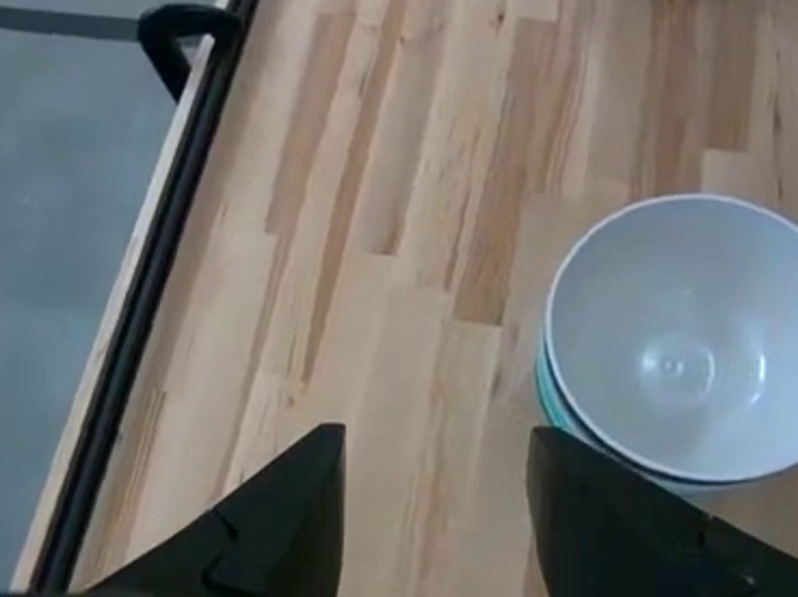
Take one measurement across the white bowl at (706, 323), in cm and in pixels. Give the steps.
Actual size ≈ 14.6 cm
Edges: (706, 195), (706, 481)
Size in pixels = 481 − 195 = 286 px
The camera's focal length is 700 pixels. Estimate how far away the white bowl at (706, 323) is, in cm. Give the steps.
Depth = focal length × actual size ÷ size in pixels = 700 × 14.6 ÷ 286 = 35.7 cm
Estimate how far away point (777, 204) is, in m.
0.531
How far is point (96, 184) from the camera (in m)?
1.696
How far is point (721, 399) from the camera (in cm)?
37.0
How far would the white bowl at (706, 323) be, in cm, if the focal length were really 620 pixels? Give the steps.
Depth = focal length × actual size ÷ size in pixels = 620 × 14.6 ÷ 286 = 31.7 cm
